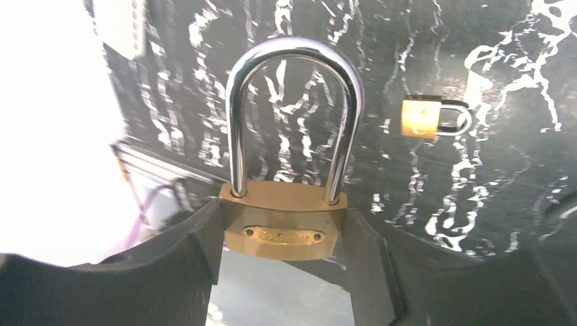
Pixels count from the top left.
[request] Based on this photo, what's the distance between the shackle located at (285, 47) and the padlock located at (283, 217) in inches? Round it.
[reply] 3
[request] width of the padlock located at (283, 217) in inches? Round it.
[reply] 2
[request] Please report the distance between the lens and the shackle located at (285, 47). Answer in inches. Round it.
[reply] 4
